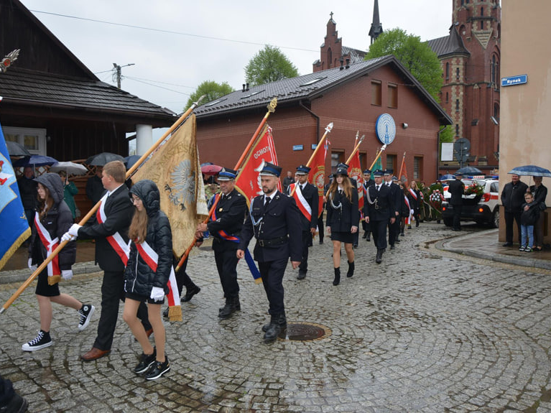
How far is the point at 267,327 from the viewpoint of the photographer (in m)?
5.51

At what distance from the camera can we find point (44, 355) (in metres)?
4.84

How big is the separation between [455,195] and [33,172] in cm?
1317

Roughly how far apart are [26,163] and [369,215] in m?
8.04

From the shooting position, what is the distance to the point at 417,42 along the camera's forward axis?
46.6 meters

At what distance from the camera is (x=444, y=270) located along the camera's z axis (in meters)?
9.57

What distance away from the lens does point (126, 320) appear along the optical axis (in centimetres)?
429

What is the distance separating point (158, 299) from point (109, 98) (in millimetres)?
11031

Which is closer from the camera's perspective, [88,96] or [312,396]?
[312,396]

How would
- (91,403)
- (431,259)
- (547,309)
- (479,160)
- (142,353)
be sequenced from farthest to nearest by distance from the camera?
(479,160), (431,259), (547,309), (142,353), (91,403)

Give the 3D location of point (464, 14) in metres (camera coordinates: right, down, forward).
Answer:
(29.22, -29.78, 73.52)

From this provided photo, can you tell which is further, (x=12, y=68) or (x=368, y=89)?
(x=368, y=89)

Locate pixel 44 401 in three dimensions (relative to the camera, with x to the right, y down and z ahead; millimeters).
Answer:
(-1893, 1593, 3858)

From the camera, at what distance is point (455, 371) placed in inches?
177

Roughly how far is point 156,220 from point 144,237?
200 mm

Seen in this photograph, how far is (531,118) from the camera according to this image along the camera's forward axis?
12170mm

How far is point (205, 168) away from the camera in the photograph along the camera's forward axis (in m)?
18.1

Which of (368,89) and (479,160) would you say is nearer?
(368,89)

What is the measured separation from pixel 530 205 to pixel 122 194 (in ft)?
32.8

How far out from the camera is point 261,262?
5706 mm

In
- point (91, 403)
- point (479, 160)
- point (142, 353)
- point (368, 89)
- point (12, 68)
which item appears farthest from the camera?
point (479, 160)

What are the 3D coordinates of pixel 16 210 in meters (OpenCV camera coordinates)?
(-2.70, 0.04, 4.91)

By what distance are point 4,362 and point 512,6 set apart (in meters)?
13.7
